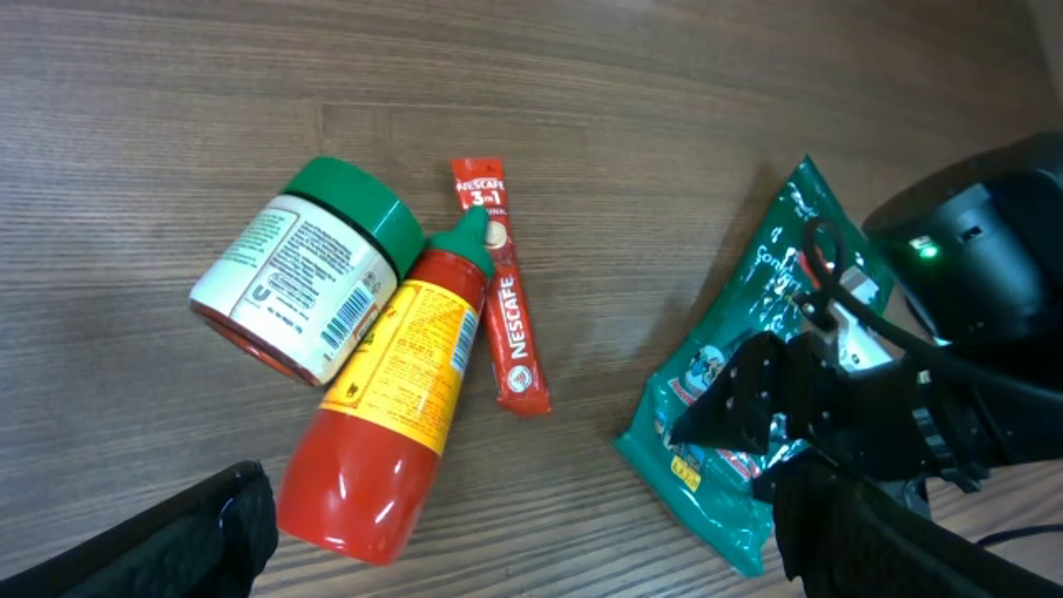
### To drop the green lid near (x=329, y=181) out of the shot soonest, which way should the camera pan, right or left?
right

### Pushing the green lid near (x=329, y=181) from its right side in the image, would it travel toward the middle or the edge of the photo?
the edge

### First claim: the red sauce bottle near (x=359, y=475) is closer to the camera than the red sachet near (x=477, y=171). Second claim: the red sachet near (x=477, y=171) is closer to the camera than the red sauce bottle near (x=359, y=475). Which should be accepted, the second claim or the first claim?
the first claim

